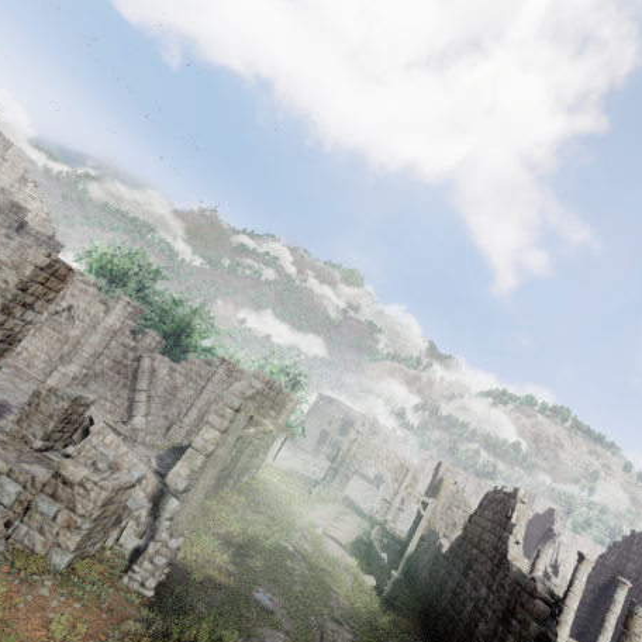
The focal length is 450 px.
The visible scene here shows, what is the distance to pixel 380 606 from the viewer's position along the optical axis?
17.8 meters

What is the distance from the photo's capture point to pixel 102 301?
26.6 meters

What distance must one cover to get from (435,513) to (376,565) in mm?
8390

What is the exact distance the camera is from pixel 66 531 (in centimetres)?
993

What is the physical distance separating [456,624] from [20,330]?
1801 centimetres

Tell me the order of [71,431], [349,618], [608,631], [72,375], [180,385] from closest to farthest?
[349,618]
[71,431]
[608,631]
[72,375]
[180,385]

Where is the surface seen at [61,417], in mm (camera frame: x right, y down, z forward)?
(-8482, 3180, 15607)

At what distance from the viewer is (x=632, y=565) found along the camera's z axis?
23.7 metres

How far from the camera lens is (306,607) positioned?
14.5 metres

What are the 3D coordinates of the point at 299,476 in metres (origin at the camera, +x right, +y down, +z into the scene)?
(-1.87, 14.72, 43.12)

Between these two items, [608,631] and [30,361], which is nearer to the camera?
[608,631]

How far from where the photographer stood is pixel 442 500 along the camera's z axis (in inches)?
1220

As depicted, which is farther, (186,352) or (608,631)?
(186,352)

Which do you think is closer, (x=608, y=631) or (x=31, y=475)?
(x=31, y=475)

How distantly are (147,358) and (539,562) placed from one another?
859 inches

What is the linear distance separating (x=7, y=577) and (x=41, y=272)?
22.1 feet

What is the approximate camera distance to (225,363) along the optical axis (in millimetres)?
30127

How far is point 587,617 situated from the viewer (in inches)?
985

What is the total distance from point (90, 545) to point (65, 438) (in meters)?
7.01

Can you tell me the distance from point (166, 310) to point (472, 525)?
2701cm

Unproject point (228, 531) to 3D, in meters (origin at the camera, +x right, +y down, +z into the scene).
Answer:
(-3.43, 8.03, 17.62)

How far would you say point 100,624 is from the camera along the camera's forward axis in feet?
29.4

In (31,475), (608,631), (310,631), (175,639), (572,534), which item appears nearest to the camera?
(175,639)
